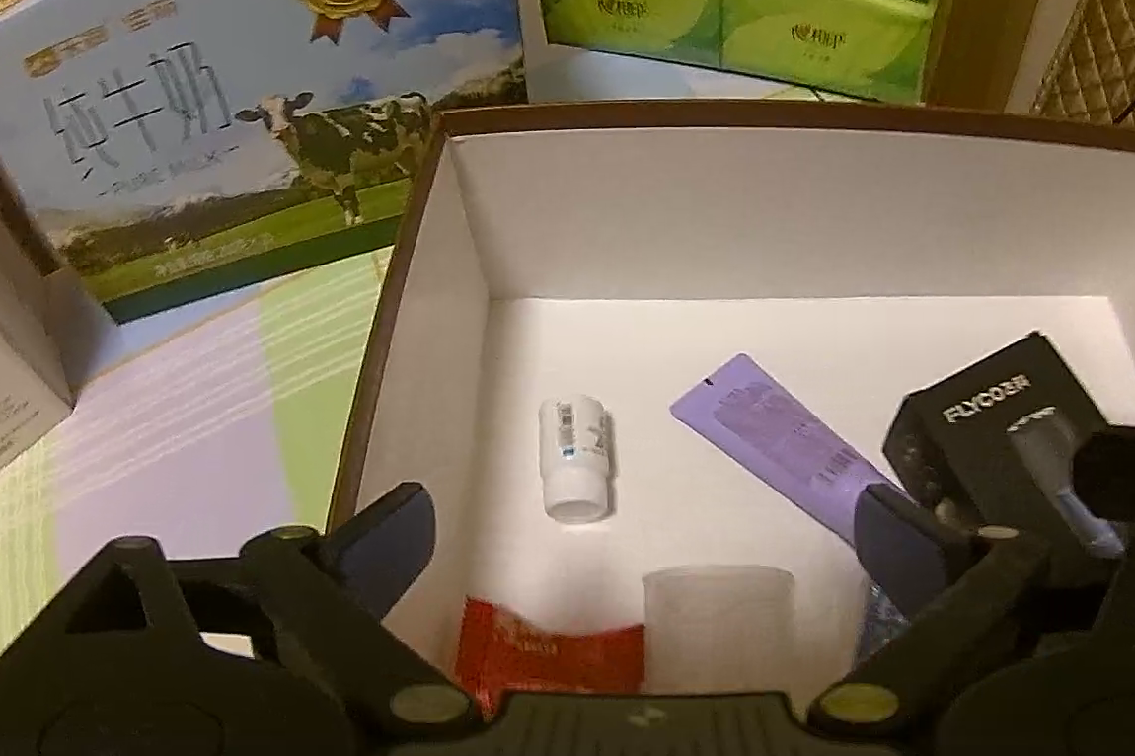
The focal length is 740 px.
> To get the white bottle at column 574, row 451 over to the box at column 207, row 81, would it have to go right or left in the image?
Left.
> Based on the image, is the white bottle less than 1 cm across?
No.
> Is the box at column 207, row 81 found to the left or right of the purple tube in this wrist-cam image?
Left.
